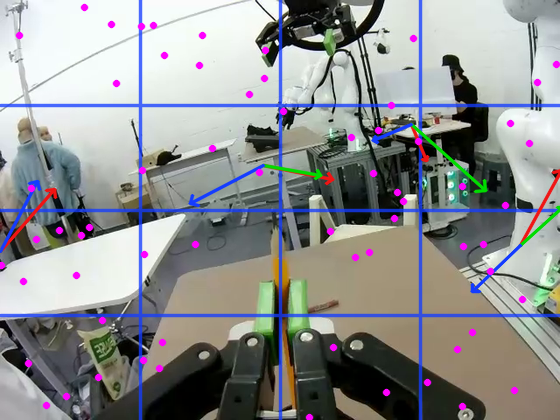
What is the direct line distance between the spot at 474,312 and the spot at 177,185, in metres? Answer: 4.10 m
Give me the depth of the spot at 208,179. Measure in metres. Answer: 4.15 m
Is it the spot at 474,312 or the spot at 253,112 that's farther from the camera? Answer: the spot at 253,112
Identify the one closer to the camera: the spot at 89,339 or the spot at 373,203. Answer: the spot at 89,339
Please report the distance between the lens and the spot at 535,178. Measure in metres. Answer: 0.52 m
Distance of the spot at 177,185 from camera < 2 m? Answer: no
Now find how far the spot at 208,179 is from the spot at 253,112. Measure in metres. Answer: 1.07 m
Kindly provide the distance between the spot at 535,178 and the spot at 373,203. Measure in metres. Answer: 1.88 m
